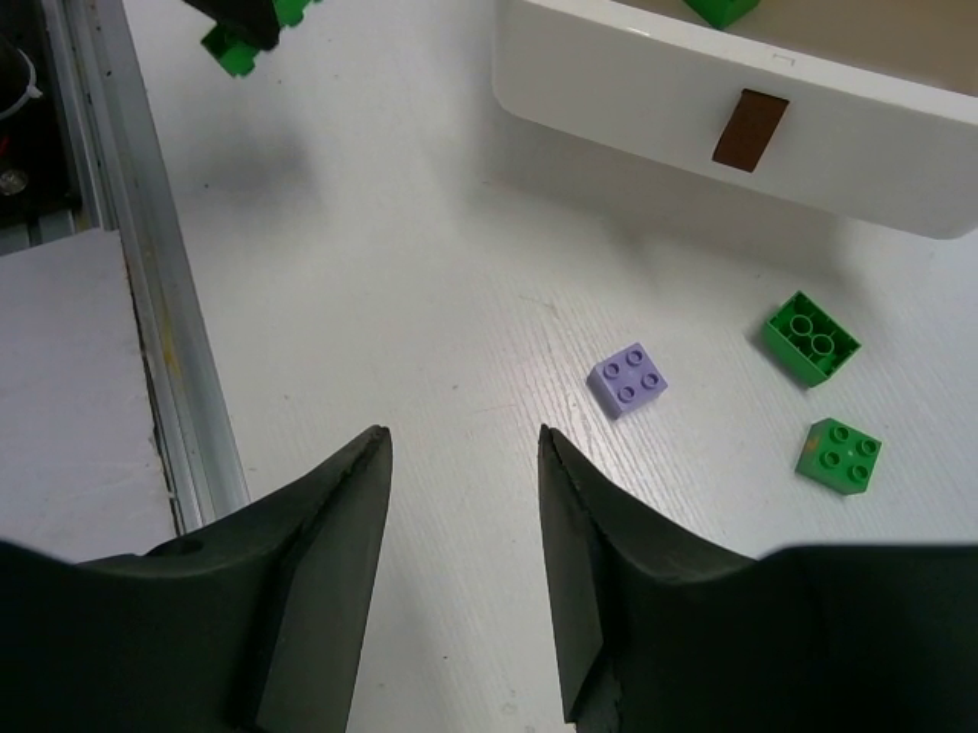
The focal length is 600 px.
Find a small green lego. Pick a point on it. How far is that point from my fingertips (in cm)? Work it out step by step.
Where the fingertips would meet: pixel (464, 442), depth ≈ 14.9 cm
Small green lego: pixel (841, 454), depth ≈ 33.1 cm
Forward = object depth − fingertip depth = 33.1 − 14.9 = 18.2 cm
Right of the fingertips ≈ 20.2 cm
Down from the fingertips ≈ 2.7 cm
Distance = √(forward² + right² + down²) = √(18.2² + 20.2² + 2.7²) = 27.3 cm
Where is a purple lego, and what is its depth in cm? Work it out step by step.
Position in the image: (627, 381)
Edge pixels: (598, 398), (653, 364)
Apparent size = √((653 − 598)² + (398 − 364)²) = 65 px
Physical size ≈ 3.7 cm
Depth = focal length × physical size ÷ apparent size = 600 × 3.7 ÷ 65 = 34.2 cm
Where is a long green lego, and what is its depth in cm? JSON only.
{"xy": [236, 54], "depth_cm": 26.5}
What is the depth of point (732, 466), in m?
0.348
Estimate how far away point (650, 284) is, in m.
0.383
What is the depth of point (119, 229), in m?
0.398
